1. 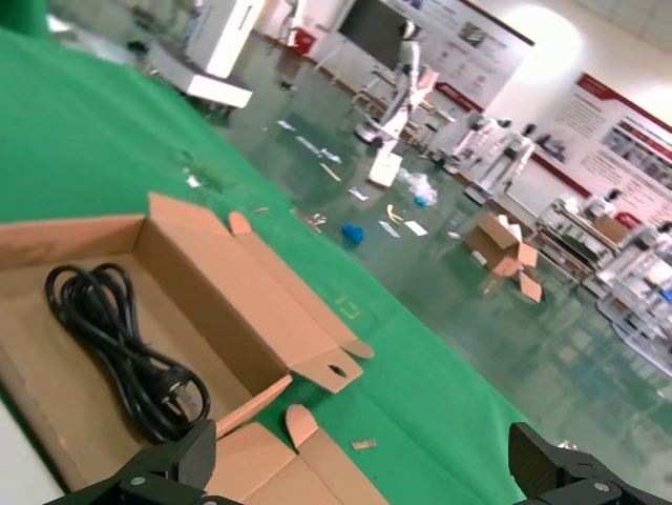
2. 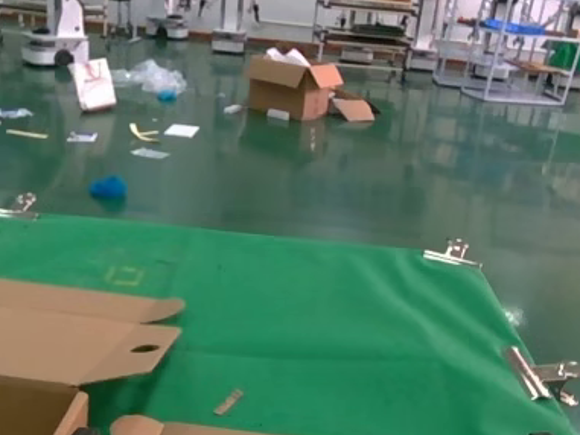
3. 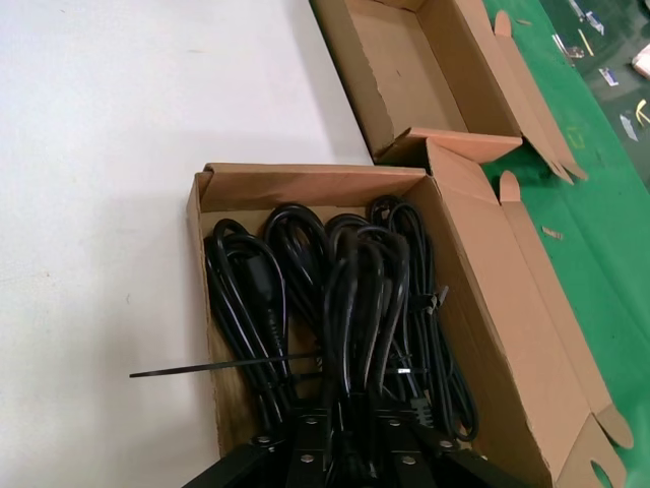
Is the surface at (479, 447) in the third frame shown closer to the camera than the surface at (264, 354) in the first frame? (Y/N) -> Y.
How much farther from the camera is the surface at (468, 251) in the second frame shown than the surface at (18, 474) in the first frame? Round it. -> 24 inches.
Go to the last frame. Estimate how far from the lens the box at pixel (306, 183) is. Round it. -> 11 inches.
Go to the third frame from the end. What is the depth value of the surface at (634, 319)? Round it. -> 227 inches.
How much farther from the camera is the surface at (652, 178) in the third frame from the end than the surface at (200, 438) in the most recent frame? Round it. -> 221 inches.
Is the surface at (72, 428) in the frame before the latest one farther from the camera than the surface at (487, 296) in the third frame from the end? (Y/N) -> N.
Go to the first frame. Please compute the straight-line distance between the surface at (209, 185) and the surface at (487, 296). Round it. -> 134 inches.
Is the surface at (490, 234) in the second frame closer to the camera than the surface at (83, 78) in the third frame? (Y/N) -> N.
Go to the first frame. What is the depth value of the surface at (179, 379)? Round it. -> 13 inches.
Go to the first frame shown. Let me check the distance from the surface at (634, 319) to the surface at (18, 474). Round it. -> 279 inches.
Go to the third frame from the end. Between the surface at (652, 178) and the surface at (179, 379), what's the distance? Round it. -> 286 inches.
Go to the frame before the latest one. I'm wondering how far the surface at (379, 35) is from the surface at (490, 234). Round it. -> 168 inches.
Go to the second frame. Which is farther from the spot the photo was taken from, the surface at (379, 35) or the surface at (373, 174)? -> The surface at (379, 35).
